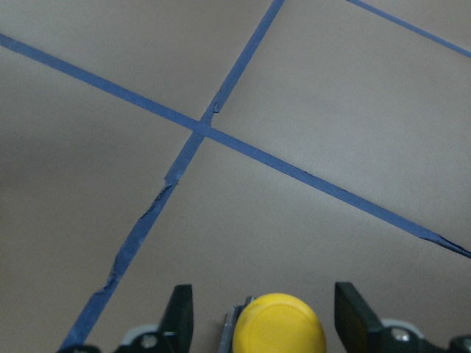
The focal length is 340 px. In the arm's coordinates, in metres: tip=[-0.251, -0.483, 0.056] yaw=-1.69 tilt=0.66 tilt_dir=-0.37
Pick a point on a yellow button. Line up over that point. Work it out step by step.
Yellow button: pixel (279, 323)
Going straight down, the gripper lands at: (262, 299)
Gap right in the picture ≈ 0.001 m
Gap up in the picture ≈ -0.013 m
Picture right, in the arm's axes = (cos(yaw), sin(yaw)) = (cos(-1.69), sin(-1.69)) = (-0.119, -0.993)
Picture up, in the arm's axes = (-sin(yaw), cos(yaw)) = (0.993, -0.119)
Move = gap right × picture right + gap up × picture up = 0.001 × (-0.119, -0.993) + (-0.013) × (0.993, -0.119) = (-0.013, 0.001) m
Target = tip + move = (-0.251, -0.483) + (-0.013, 0.001) = (-0.264, -0.482) m
Length of the move = √((-0.013)² + 0.001²) = 0.013 m
Lined up to begin with (within 0.02 m)? 0.013 < 0.02, so yes
